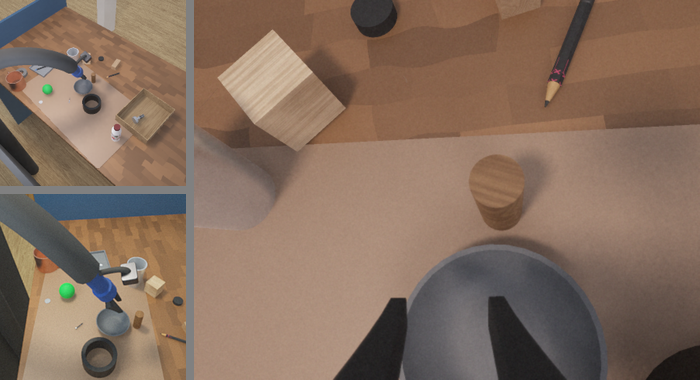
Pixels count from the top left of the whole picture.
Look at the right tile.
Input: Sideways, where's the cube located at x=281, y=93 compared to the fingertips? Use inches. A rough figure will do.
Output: It comes to 4 inches to the left.
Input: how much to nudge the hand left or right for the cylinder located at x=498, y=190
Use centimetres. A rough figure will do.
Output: Should be 2 centimetres to the right.
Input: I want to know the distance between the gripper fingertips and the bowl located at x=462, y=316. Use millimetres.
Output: Something like 77 millimetres.
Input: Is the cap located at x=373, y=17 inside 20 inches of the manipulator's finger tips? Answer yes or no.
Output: Yes.
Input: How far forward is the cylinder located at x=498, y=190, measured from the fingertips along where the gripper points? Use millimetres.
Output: 31 millimetres.
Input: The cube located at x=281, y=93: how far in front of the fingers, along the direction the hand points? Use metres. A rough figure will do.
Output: The cube located at x=281, y=93: 0.10 metres.
